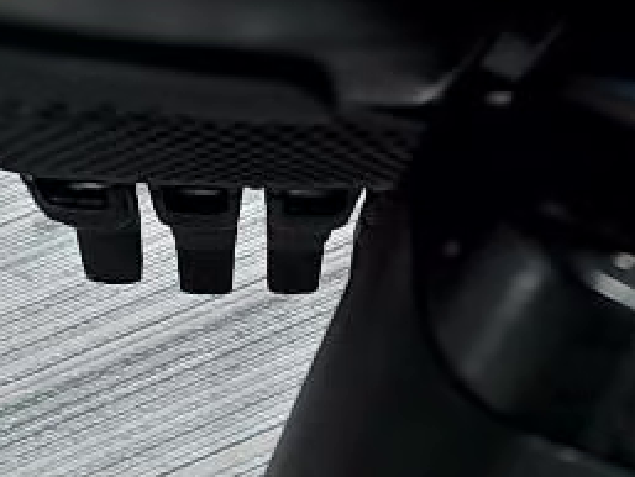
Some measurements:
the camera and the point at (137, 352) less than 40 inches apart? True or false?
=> true
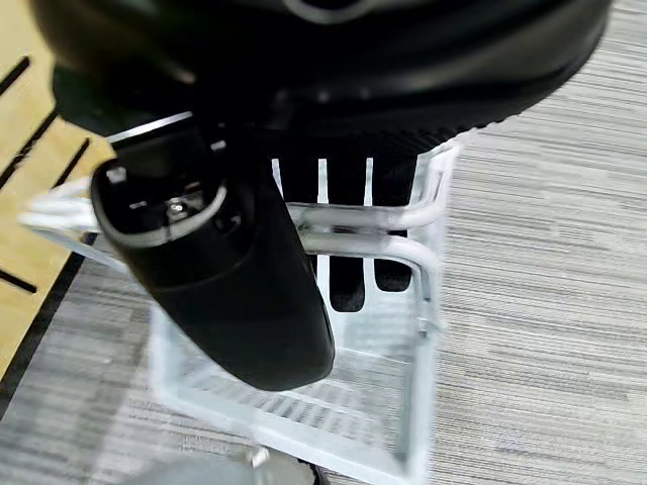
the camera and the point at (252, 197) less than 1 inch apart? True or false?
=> false
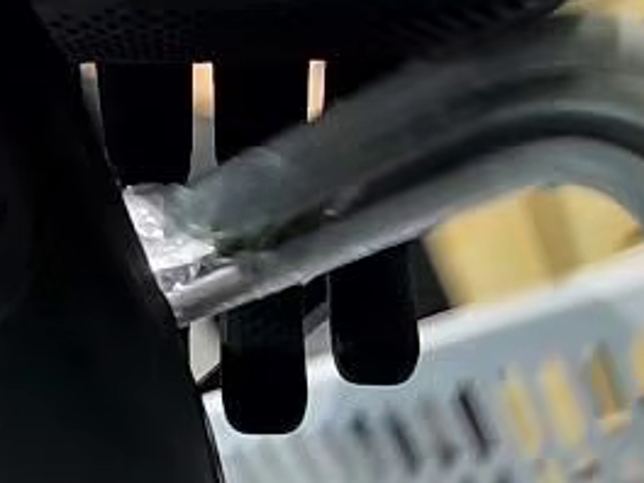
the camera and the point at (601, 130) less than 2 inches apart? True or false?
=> false
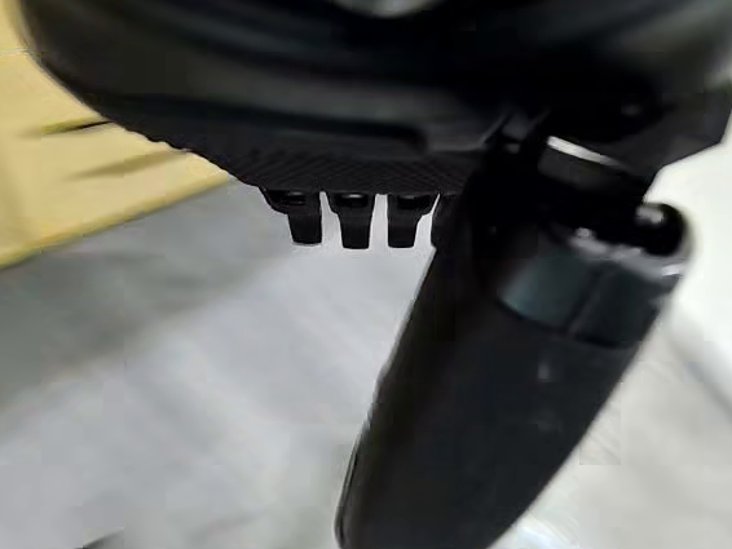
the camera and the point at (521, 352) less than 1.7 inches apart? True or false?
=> false
